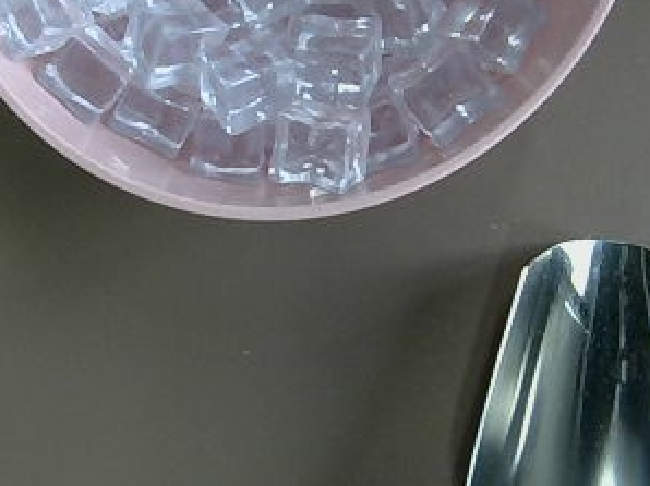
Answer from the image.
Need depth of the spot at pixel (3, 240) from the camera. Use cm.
37.3 cm

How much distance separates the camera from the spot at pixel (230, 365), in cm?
37.0 cm

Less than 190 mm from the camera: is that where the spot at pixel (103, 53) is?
No

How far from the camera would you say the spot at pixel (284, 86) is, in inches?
11.9 in

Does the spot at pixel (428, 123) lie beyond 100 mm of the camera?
Yes

